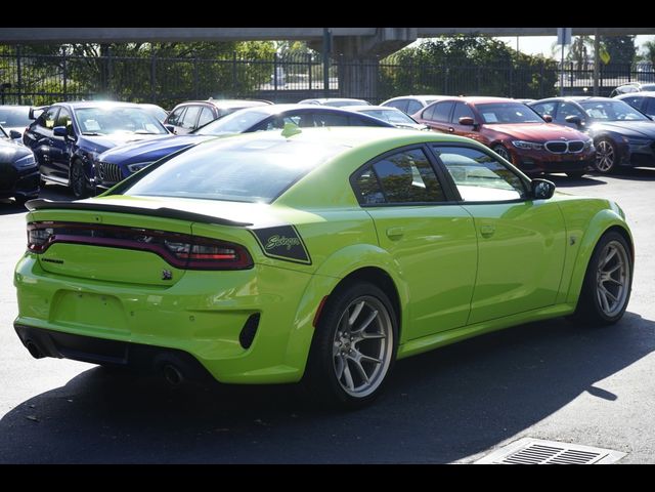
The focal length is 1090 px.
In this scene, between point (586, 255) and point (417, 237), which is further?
point (586, 255)

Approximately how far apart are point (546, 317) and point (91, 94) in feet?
102

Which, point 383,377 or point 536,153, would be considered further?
point 536,153

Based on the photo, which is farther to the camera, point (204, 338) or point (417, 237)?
point (417, 237)

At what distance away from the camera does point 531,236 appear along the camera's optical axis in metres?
7.07

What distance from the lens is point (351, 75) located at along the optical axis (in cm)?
4466

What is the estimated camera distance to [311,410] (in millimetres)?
5762

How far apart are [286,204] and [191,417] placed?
3.94ft

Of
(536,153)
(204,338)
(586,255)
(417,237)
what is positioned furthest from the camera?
(536,153)

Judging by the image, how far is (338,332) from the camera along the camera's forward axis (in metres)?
5.73

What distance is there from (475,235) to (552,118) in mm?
17321

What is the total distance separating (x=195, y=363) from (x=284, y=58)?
37.1 metres

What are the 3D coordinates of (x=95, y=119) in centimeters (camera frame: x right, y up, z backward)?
(-375, 205, -1772)

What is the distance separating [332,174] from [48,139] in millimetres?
13309

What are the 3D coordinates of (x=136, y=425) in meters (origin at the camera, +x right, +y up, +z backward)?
(-0.95, -0.90, -5.47)

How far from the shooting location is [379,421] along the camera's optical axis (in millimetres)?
5582

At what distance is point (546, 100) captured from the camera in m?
24.8

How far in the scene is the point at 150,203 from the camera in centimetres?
578

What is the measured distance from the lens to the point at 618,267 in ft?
26.3

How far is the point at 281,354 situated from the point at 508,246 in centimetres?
208

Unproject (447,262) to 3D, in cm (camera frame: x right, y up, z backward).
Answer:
(70, -10, -634)

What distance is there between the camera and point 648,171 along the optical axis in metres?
23.3

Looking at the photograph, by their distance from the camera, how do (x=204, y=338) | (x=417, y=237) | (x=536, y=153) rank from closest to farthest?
1. (x=204, y=338)
2. (x=417, y=237)
3. (x=536, y=153)
